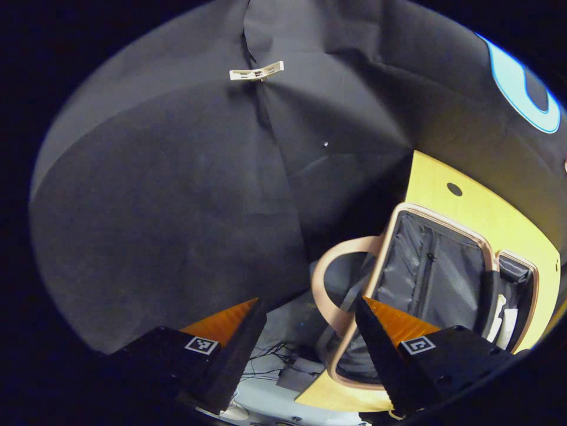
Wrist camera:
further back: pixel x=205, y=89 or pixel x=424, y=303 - Pixel x=205, y=89
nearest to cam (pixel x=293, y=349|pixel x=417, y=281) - Pixel x=417, y=281
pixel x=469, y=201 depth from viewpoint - 13.8 in
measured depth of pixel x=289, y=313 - 35.7 in
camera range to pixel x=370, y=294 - 7.3 in
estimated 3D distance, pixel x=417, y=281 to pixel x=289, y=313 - 34.7 in
